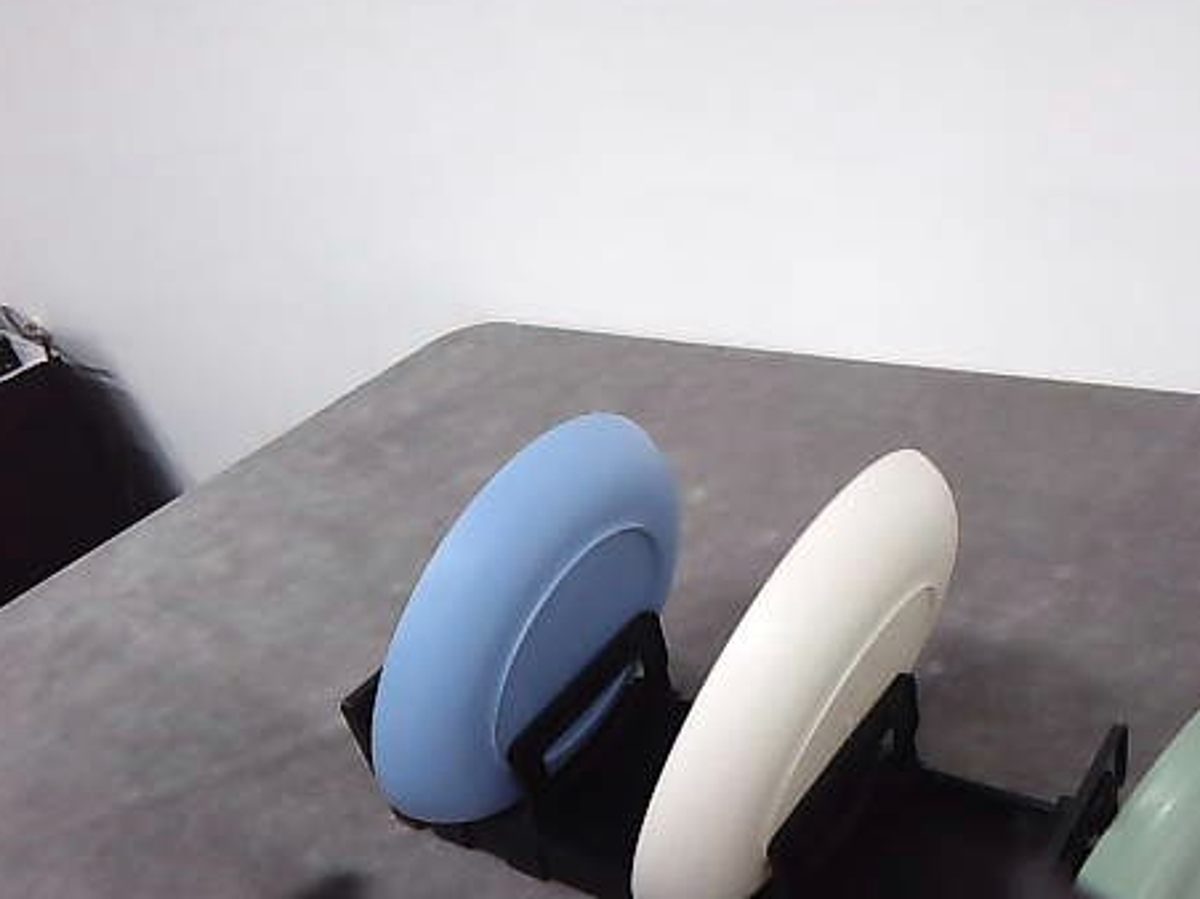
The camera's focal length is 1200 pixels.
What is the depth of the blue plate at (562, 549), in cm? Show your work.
Real size ≈ 18.3 cm
Edge pixels: (387, 793), (650, 441)
Apparent size = √((650 − 387)² + (793 − 441)²) = 439 px
Depth = focal length × real size / apparent size = 1200 × 18.3 / 439 = 50.0 cm
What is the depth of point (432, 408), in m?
1.001
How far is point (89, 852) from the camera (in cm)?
63.6
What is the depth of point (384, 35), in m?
0.989
